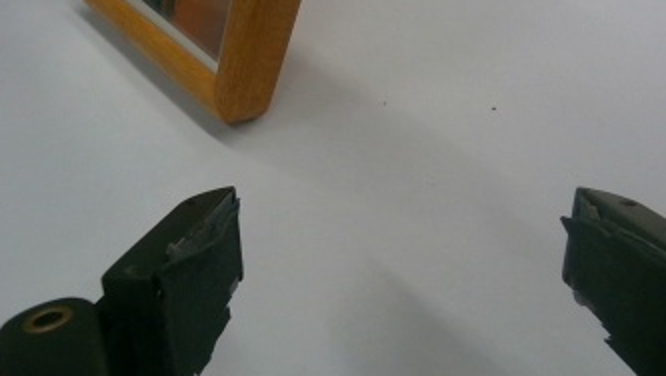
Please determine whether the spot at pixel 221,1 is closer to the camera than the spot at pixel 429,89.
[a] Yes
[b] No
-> [a] Yes
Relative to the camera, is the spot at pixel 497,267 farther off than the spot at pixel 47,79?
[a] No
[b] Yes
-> [a] No
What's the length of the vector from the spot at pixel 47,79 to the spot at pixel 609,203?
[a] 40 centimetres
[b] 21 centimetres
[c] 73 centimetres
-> [b] 21 centimetres
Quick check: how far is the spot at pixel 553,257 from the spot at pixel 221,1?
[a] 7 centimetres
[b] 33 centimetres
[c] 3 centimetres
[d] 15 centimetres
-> [d] 15 centimetres
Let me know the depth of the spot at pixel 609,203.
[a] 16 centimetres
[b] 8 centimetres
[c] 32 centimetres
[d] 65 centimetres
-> [b] 8 centimetres
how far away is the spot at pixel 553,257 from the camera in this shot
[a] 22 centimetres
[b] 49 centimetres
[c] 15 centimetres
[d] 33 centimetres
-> [c] 15 centimetres
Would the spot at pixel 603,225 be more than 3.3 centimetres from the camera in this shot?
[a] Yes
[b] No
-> [a] Yes
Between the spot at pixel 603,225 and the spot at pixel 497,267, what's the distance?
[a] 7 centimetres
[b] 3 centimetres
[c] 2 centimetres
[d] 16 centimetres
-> [a] 7 centimetres
